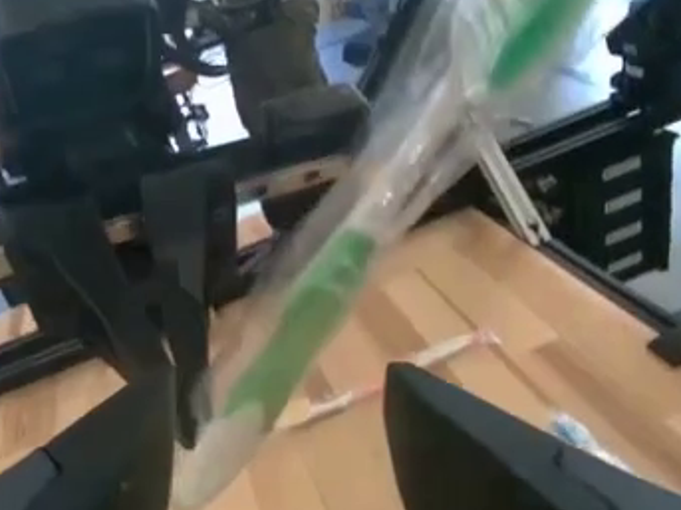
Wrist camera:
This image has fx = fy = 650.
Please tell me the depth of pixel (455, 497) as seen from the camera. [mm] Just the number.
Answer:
84
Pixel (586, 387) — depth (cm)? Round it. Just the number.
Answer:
48
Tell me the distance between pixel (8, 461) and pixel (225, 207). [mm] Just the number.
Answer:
483
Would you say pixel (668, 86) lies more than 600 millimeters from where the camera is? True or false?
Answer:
true
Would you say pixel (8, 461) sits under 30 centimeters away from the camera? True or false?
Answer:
false
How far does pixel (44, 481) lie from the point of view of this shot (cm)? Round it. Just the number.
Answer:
6
